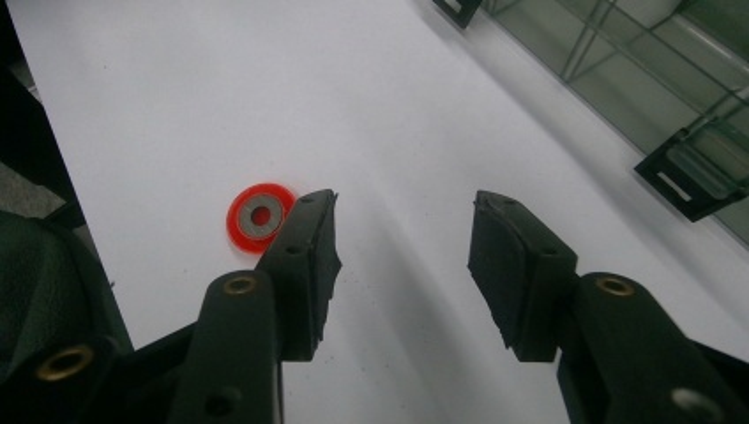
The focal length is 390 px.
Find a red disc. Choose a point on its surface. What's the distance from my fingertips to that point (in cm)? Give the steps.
Where the fingertips would meet: at (403, 234), depth ≈ 11.2 cm
Red disc: at (260, 205), depth ≈ 15.0 cm
Ahead = object depth − fingertip depth = 15.0 − 11.2 = 3.8 cm
Right of the fingertips ≈ -5.3 cm
Down from the fingertips ≈ -0.9 cm
Straight-line distance = √(ahead² + right² + down²) = √(3.8² + (-5.3)² + (-0.9)²) = 6.6 cm
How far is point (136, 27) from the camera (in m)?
0.200
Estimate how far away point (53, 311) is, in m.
0.208
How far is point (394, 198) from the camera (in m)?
0.153
